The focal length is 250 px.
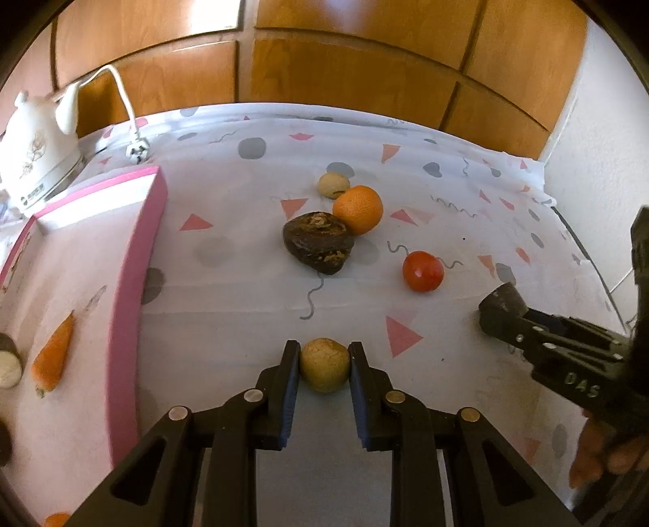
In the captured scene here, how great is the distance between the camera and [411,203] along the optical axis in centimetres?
23.7

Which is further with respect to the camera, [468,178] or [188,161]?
[468,178]

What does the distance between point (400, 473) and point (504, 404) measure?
0.438 feet

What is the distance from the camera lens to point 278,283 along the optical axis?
15.0 centimetres

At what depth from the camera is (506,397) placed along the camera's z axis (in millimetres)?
122

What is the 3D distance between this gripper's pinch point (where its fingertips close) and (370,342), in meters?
0.028

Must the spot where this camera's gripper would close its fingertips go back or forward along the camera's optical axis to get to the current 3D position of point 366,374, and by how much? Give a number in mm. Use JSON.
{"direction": "back", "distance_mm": 43}

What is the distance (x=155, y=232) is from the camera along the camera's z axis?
152 millimetres

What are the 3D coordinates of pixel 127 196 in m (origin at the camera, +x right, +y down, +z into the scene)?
(-0.175, -0.077, 0.163)

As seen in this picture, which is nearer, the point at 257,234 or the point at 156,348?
the point at 156,348

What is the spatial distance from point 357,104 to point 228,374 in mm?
431

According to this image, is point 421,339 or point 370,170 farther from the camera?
point 370,170

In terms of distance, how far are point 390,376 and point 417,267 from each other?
73 mm

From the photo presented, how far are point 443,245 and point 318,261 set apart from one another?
0.414 feet

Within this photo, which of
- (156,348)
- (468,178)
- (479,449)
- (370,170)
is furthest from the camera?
(468,178)

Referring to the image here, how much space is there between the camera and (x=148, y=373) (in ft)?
0.327

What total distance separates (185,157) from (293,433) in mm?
269

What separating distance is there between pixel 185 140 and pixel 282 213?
21.7cm

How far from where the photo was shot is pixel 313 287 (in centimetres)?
15.3

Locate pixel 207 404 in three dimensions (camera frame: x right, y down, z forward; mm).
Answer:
(-55, 58, 99)

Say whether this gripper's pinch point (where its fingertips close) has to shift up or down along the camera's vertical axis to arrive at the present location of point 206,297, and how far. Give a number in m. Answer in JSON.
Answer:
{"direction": "up", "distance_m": 0.026}

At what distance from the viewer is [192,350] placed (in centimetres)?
11.4

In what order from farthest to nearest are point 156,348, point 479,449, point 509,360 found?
point 509,360 → point 156,348 → point 479,449

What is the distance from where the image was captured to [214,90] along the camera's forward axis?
27.8 centimetres

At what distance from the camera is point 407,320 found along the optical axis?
150 millimetres

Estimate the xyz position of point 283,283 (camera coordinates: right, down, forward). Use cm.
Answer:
(-2.4, 0.1, 15.1)

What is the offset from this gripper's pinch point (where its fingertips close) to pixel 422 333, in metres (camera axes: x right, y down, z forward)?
(0.063, -0.002, 0.015)
